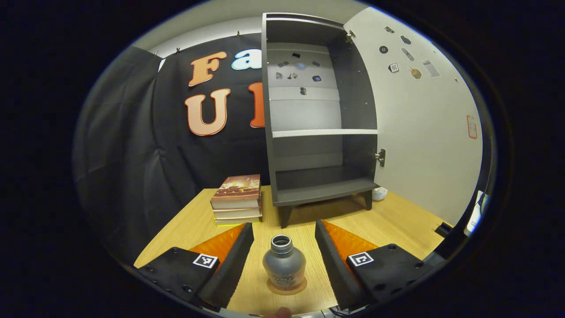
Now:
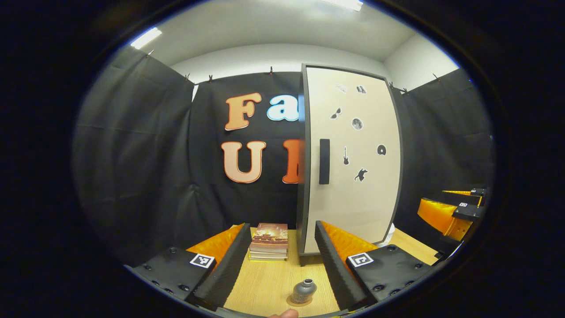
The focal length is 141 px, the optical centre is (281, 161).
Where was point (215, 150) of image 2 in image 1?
[179, 110]
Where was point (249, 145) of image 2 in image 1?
[212, 94]
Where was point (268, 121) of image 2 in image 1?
[232, 72]
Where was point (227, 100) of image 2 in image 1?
[192, 63]
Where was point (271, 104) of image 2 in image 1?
[236, 58]
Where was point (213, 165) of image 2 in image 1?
[178, 126]
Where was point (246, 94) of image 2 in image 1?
[212, 54]
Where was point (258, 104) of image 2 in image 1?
[223, 60]
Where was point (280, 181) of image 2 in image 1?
[247, 126]
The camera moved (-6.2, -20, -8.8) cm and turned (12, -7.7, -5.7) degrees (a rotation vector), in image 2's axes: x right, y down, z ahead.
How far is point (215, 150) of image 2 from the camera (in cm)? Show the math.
Same point in image 1: (179, 110)
Lens distortion: too large to triangulate
Depth ≈ 93.4 cm
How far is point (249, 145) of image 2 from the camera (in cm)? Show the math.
Same point in image 1: (212, 94)
Lens distortion: too large to triangulate
Depth ≈ 93.1 cm
